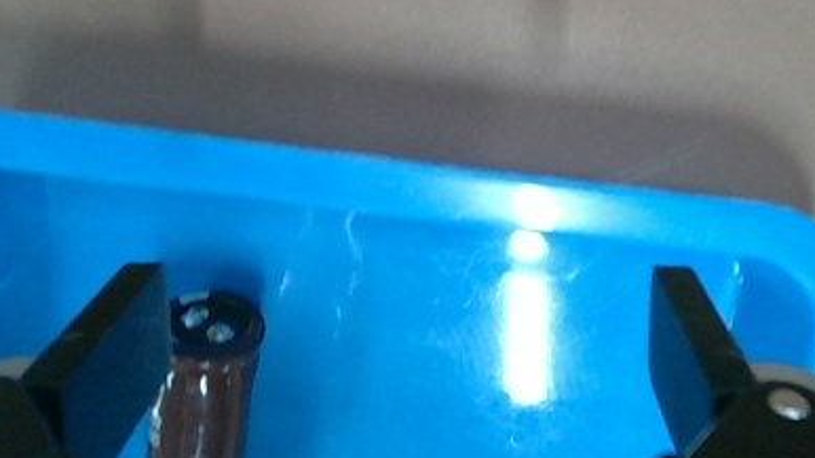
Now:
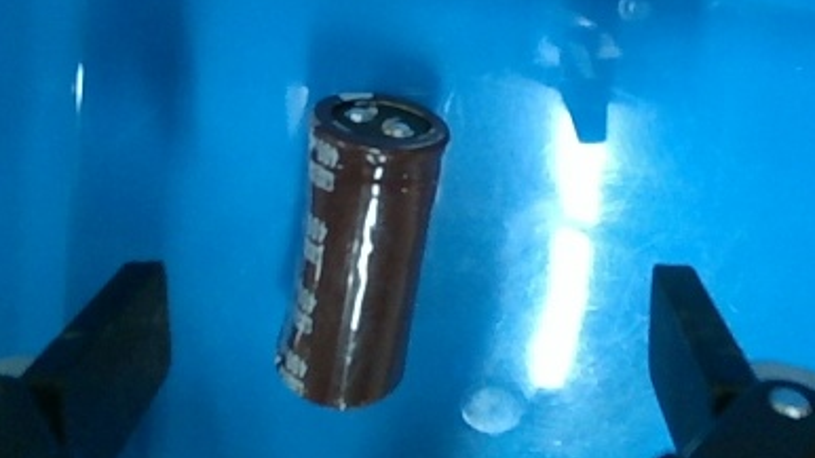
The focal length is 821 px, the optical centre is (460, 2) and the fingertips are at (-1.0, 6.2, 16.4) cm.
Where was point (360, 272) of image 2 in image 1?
[194, 449]
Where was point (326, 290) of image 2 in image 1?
out of view
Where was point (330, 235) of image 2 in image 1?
[166, 423]
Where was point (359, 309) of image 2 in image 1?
out of view
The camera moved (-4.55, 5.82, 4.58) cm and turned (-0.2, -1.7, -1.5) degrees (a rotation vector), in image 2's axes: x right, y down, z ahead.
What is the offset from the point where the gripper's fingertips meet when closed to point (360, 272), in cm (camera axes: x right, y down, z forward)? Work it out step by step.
In image 1: (194, 449)
Lens distortion: small
With the camera's turn undone = (194, 449) rotated by (0.2, 1.7, 1.5) degrees = (210, 434)
Disparity in y = 434 - 272 = 162 px
Pixels from centre = 434 - 2 = 432 px
Depth = (focal length * move down - pixels from centre * move ahead) / disparity = (821 * 5.82 - 432 * 4.58) / 162 = (4778.22 - 1978.56) / 162 = 2799.66 / 162 = 17.3 cm
Right of the camera = (x - centre x) * depth / focal length = (360 - 460) * 17.3 / 821 = -2.1 cm
Down from the camera = (y - centre y) * depth / focal length = (272 - 2) * 17.3 / 821 = 5.7 cm
Offset = (right, down, depth) - fingertips = (-2.1, 5.7, 17.3) - (-1.0, 6.2, 16.4) = (-1.1, -0.5, 0.9) cm
Between the fingers? maybe
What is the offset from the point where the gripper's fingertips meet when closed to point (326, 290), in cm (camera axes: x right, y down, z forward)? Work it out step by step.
In image 1: out of view, so can't triangulate
Depth by eye ≈ 16.7 cm
Right of the camera = (x - centre x) * depth / focal length = (326 - 460) * 16.7 / 821 = -2.7 cm
Down from the camera = (y - centre y) * depth / focal length = (290 - 2) * 16.7 / 821 = 5.9 cm
Offset = (right, down, depth) - fingertips = (-2.7, 5.9, 16.7) - (-1.0, 6.2, 16.4) = (-1.7, -0.3, 0.3) cm
Between the fingers? yes
